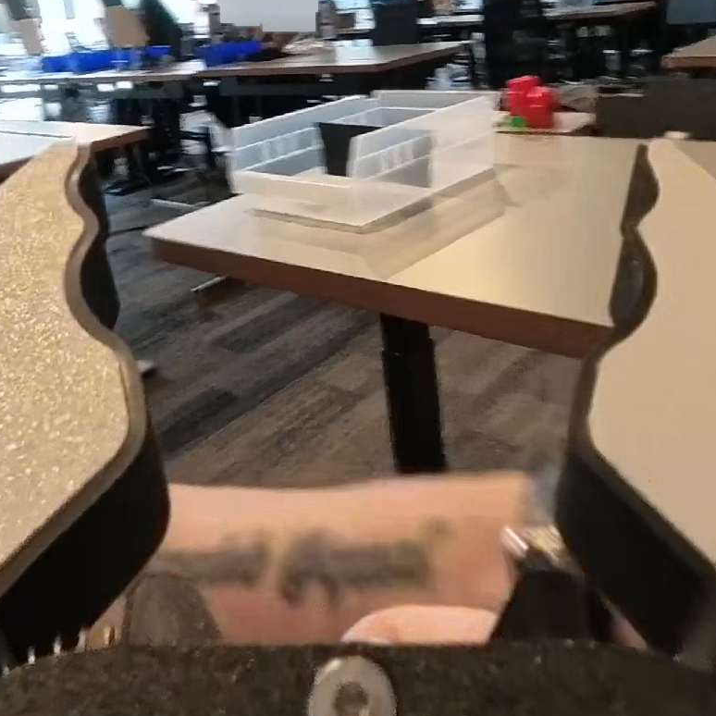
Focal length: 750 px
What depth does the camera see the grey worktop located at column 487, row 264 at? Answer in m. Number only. 0.7
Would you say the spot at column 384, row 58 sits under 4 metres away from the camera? Yes
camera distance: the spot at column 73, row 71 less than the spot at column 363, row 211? No
